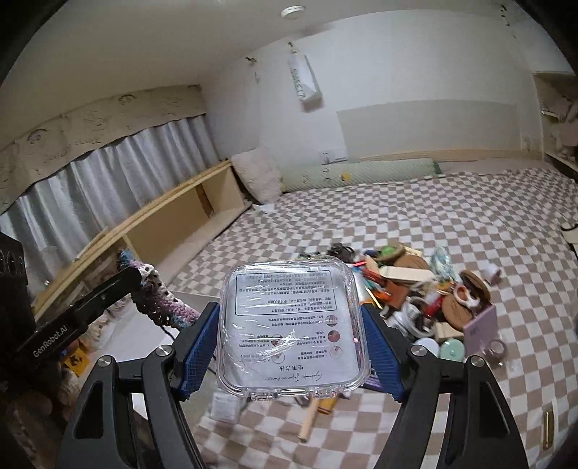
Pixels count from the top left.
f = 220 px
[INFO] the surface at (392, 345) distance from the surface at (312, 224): 84cm.
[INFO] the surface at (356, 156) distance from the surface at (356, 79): 46cm.
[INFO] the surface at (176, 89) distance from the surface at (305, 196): 112cm.
